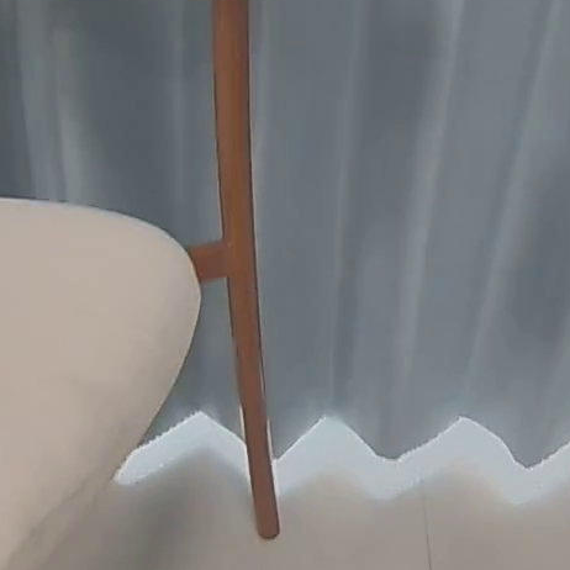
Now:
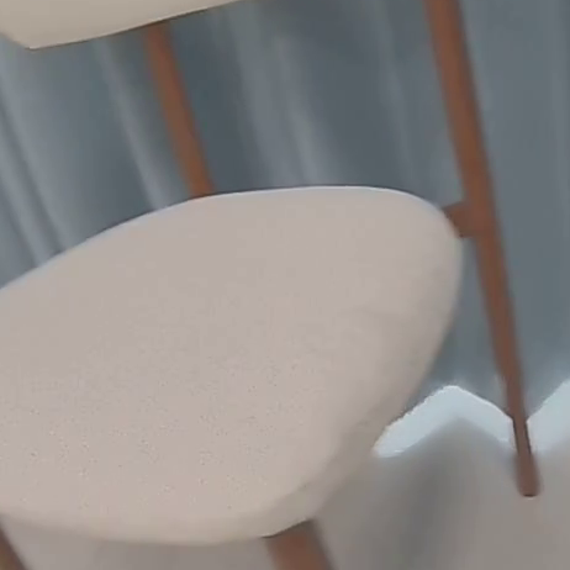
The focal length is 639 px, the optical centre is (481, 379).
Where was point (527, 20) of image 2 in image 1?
[322, 56]
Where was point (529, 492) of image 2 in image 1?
[268, 534]
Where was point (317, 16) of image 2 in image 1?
[106, 14]
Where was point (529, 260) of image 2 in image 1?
[290, 299]
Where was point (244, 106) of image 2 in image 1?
[14, 95]
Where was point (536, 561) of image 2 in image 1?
out of view
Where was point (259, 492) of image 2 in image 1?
out of view
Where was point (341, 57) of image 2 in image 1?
[123, 61]
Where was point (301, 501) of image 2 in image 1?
out of view
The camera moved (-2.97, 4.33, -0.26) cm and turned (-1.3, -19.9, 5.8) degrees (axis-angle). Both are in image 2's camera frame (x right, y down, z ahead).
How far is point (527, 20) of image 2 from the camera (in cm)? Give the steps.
Match in image 1: (322, 56)
Lens distortion: too large to triangulate
Depth ≈ 61.1 cm
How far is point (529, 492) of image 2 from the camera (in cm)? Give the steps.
Match in image 1: (268, 534)
Lens distortion: too large to triangulate
Depth ≈ 79.8 cm
